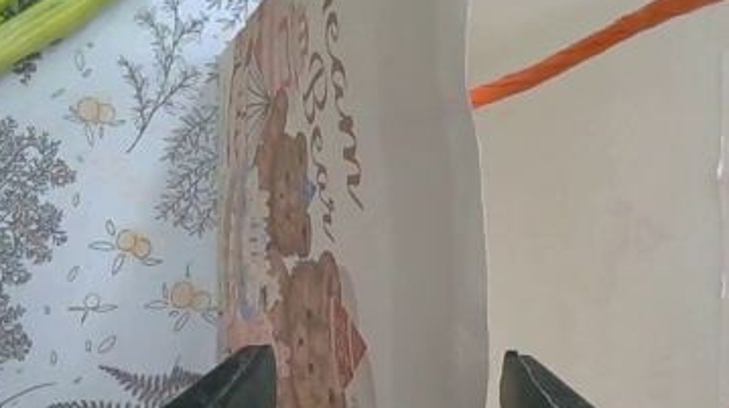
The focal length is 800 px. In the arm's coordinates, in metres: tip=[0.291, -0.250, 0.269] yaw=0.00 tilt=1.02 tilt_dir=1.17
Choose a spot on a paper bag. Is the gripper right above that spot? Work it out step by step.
Paper bag: at (675, 139)
Where the gripper would land: (95, 323)
Error right in the image ≈ 0.155 m
Error up in the image ≈ 0.069 m
Image right, in the arm's axes = (cos(yaw), sin(yaw)) = (cos(0.00), sin(0.00)) = (1.000, 0.000)
Image up, in the arm's axes = (-sin(yaw), cos(yaw)) = (0.000, 1.000)
Move = error right × image right + error up × image up = 0.155 × (1.000, 0.000) + 0.069 × (0.000, 1.000) = (0.155, 0.069) m
Target = tip + move = (0.291, -0.250) + (0.155, 0.069) = (0.446, -0.181) m
Length of the move = √(0.155² + 0.069²) = 0.170 m
Lined up (within 0.02 m)? 0.170 ≥ 0.02, so no
